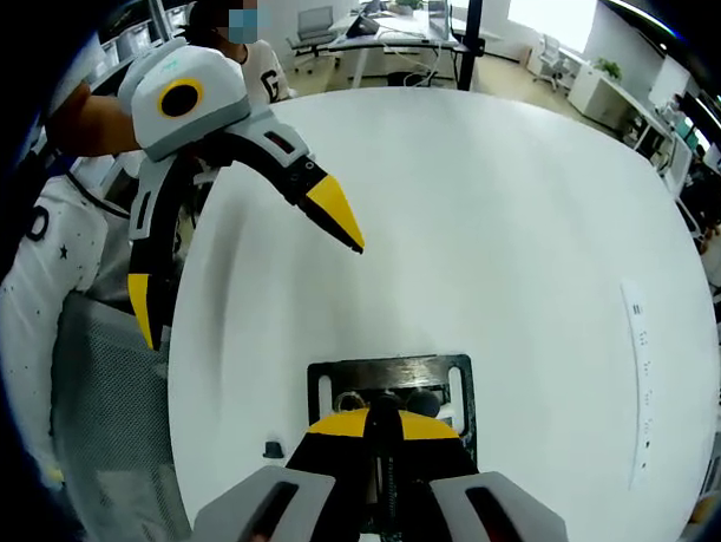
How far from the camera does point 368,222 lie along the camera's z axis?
0.873ft

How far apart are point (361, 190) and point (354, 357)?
18.8 centimetres

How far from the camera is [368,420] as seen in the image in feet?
0.309

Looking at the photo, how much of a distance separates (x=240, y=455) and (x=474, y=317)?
26.3cm

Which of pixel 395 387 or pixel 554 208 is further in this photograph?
pixel 554 208

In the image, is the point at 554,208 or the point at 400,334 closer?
the point at 400,334

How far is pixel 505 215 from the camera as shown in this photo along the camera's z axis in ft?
0.841

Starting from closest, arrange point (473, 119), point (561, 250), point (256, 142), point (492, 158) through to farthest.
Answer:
point (256, 142) → point (561, 250) → point (492, 158) → point (473, 119)

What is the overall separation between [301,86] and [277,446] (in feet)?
9.315

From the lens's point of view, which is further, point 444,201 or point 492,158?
point 492,158

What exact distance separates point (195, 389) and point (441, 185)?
36.5cm

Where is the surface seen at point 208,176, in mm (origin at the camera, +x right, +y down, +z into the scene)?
(-470, -298, 632)

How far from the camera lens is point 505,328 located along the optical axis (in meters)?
0.202

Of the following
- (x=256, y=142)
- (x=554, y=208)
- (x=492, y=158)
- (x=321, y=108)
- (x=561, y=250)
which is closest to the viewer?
(x=256, y=142)

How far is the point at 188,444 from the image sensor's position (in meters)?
0.175

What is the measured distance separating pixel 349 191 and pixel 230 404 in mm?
266

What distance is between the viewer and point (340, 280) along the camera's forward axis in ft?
0.787

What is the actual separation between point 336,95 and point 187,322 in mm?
478

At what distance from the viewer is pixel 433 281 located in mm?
230

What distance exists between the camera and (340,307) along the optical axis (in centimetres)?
22.8

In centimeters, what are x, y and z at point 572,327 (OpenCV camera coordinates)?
(22.5, 5.6, 19.1)

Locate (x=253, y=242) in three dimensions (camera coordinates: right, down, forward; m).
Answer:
(-0.125, -0.034, 0.272)

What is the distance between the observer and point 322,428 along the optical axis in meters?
0.086
